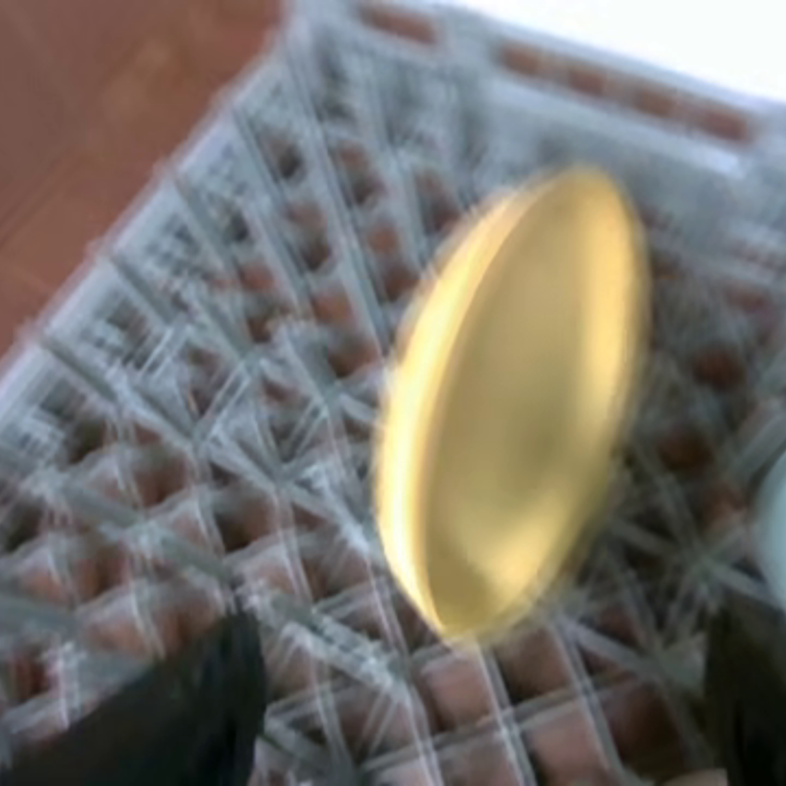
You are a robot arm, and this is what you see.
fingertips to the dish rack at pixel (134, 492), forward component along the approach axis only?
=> 24.0 cm
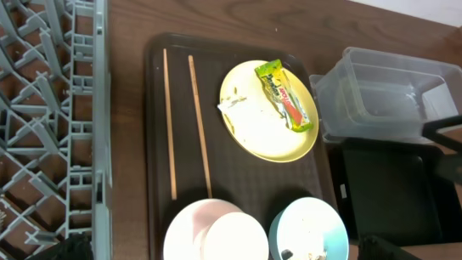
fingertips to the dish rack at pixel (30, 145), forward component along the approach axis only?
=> 22.7 cm
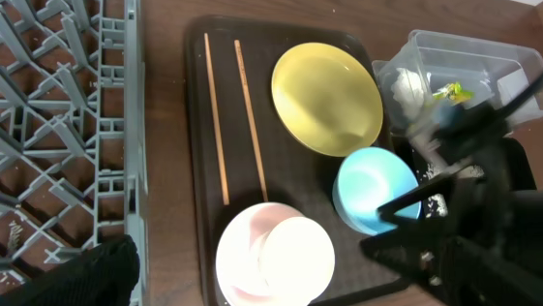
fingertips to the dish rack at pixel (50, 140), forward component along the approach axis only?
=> 21.9 cm
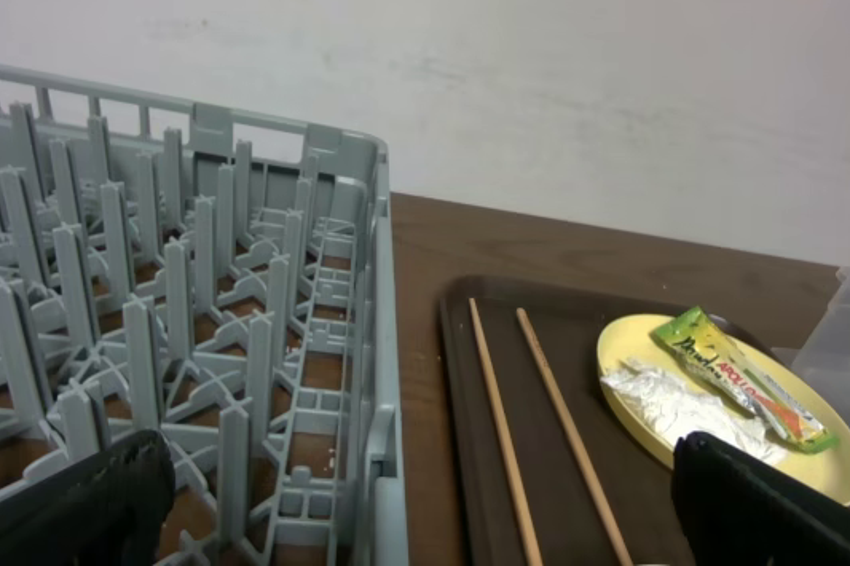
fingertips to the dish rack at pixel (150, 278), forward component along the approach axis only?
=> 26.3 cm
